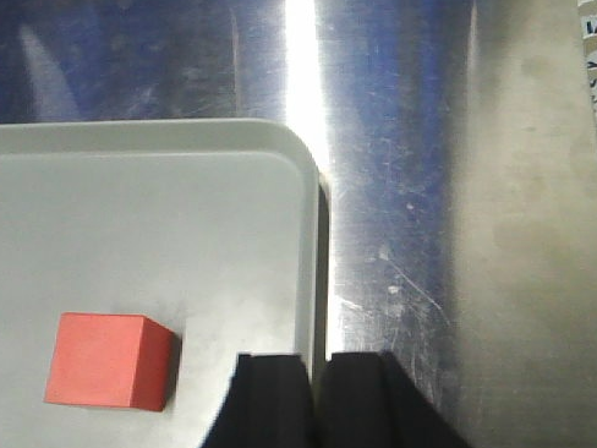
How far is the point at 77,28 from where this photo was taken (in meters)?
0.35

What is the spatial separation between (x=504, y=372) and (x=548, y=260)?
54 mm

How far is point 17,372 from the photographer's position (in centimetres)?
28.2

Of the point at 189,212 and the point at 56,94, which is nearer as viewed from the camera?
the point at 189,212

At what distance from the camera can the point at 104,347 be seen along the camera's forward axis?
24.0 centimetres

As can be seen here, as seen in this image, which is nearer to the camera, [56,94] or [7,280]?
[7,280]

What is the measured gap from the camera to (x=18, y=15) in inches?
14.44

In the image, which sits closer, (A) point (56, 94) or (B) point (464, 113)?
(B) point (464, 113)

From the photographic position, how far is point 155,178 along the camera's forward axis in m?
0.30

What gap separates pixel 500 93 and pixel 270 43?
0.12 m

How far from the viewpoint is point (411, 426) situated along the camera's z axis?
0.09 m

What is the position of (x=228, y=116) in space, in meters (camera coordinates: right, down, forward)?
(-0.036, -0.056, 0.316)

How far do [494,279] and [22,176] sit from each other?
23.7 cm

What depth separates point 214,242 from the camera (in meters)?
0.29

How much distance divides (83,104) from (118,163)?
0.158 ft

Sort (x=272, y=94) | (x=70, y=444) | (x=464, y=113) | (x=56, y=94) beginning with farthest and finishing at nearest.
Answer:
1. (x=56, y=94)
2. (x=272, y=94)
3. (x=464, y=113)
4. (x=70, y=444)

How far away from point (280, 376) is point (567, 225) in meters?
0.21

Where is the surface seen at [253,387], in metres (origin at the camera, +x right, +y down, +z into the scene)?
(-0.007, 0.027, 0.101)

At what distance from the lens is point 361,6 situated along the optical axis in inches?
12.87

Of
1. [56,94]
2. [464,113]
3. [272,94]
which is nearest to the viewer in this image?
[464,113]

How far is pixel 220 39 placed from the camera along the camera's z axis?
334 millimetres

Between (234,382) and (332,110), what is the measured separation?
0.22 metres

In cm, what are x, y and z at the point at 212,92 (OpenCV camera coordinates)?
(-4.5, -7.0, 32.3)
